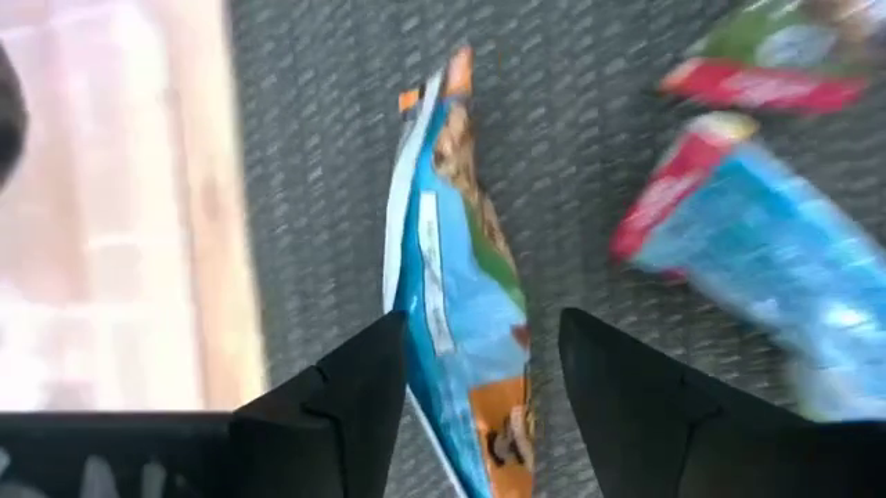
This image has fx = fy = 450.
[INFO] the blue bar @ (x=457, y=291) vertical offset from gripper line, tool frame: up 1.1 centimetres
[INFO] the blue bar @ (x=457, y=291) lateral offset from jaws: left 0.7 centimetres
